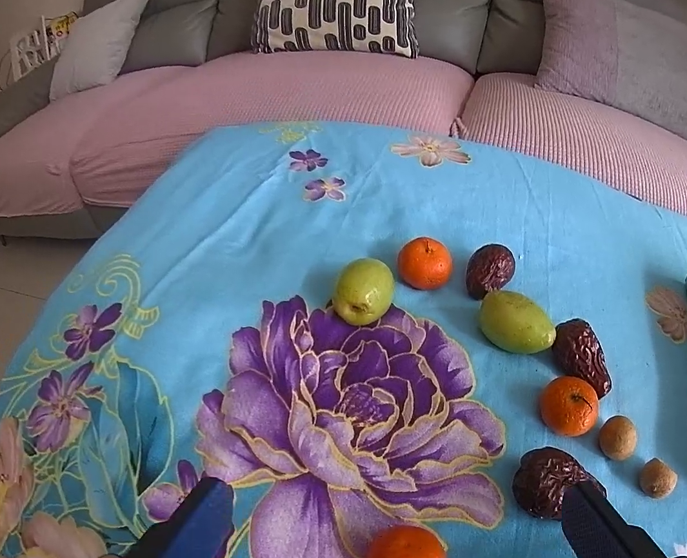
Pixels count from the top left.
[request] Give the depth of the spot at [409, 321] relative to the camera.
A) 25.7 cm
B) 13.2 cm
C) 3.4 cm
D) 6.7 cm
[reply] A
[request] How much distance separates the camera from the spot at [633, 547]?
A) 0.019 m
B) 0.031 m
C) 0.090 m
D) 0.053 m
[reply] D
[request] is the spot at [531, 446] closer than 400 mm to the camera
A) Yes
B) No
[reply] A
